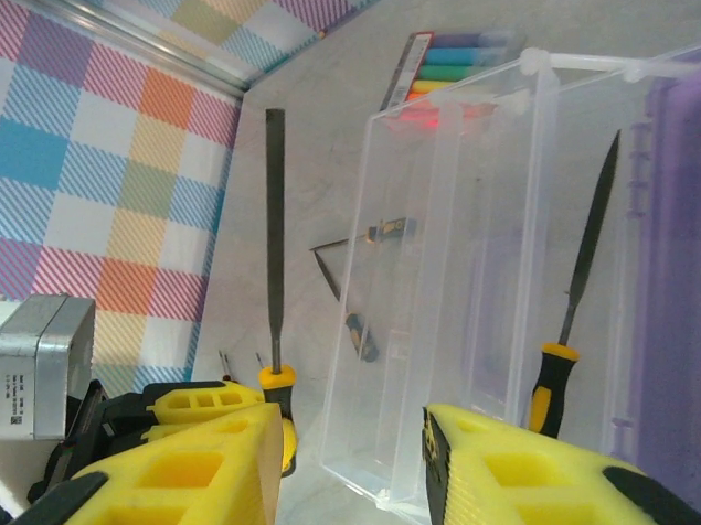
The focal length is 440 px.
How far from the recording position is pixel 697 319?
24.3 cm

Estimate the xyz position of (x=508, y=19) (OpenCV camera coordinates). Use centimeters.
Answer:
(14.0, -21.7, 38.5)

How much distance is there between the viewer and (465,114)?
10.25 inches

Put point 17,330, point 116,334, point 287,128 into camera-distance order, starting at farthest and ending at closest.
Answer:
point 116,334 > point 287,128 > point 17,330

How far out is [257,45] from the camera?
0.725 meters

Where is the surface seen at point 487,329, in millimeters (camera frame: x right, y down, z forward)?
(106, 52, 336)

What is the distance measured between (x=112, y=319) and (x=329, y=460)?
1.576 ft

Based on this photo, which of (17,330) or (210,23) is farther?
(210,23)

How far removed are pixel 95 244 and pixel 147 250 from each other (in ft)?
0.269

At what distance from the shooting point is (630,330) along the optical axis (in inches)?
10.48

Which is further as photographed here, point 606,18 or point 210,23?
point 210,23

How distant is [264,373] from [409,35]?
0.429 metres

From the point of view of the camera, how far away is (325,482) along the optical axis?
1.442 ft

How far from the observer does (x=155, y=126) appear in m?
0.769

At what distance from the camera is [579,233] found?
0.990ft

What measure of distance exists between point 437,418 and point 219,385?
0.549ft

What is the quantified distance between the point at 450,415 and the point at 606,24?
35.3 centimetres

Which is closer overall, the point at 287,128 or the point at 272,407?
the point at 272,407

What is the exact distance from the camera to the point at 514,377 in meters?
0.185

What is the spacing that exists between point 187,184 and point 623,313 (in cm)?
73.6

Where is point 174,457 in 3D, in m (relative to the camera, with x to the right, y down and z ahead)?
(-0.028, 0.031, 0.069)

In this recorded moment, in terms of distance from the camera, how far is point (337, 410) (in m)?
0.448

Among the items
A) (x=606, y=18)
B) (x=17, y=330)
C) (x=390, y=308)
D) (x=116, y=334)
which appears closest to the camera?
(x=17, y=330)
